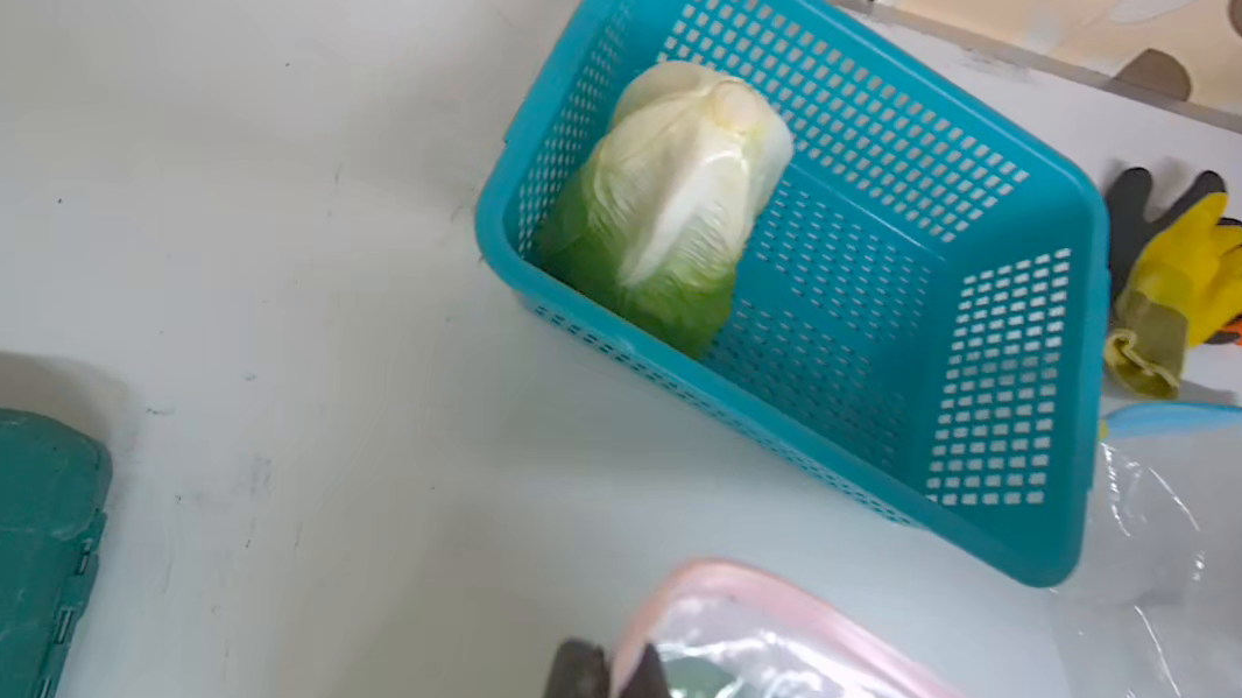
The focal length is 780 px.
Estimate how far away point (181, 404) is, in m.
0.39
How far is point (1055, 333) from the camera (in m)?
0.48
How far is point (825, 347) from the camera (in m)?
0.52
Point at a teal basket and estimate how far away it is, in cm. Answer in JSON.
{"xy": [903, 355], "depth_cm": 54.2}
